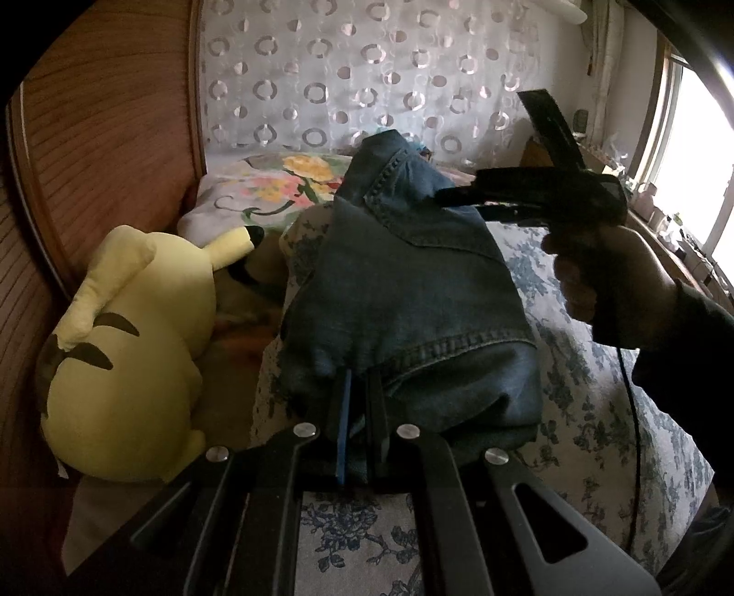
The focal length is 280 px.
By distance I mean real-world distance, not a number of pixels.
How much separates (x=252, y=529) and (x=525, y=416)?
0.477 ft

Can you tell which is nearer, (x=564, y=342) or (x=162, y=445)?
(x=564, y=342)

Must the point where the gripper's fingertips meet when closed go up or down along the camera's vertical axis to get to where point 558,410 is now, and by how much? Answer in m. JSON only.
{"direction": "down", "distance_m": 0.043}

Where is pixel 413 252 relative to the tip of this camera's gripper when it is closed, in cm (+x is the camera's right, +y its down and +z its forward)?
(3.4, -7.0, 4.4)

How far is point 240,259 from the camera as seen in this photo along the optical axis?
0.509 metres

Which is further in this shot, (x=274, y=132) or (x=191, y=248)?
(x=274, y=132)

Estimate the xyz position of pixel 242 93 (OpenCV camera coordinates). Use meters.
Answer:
(-0.765, -1.402, 1.342)

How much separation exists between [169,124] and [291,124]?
1.223 m

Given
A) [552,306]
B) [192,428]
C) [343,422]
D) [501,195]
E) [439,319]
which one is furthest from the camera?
[192,428]

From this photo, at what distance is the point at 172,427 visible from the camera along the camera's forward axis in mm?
259

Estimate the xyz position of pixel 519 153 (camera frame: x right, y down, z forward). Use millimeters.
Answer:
(1273, -1225, 1744)

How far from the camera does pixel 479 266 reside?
17.7 cm

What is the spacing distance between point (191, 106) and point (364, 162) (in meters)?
0.902

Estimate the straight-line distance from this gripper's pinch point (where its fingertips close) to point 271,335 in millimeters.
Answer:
346

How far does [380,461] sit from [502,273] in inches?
6.20

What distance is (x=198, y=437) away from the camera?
0.304 metres

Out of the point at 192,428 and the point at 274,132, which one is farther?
the point at 274,132

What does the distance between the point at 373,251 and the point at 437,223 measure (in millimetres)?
68

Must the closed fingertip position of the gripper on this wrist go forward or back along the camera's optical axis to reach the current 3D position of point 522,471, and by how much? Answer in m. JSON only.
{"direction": "back", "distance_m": 0.074}

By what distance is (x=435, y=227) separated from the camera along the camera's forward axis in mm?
198

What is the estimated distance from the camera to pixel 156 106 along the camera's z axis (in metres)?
0.467

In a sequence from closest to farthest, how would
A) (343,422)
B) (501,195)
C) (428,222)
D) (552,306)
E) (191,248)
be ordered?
(343,422) → (501,195) → (428,222) → (552,306) → (191,248)

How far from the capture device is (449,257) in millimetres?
178

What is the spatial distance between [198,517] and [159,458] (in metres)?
0.302

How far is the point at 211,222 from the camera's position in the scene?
23.23 inches

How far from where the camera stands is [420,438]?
0.073m

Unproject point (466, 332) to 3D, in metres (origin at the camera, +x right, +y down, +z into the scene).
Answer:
(0.055, 0.013, 0.138)
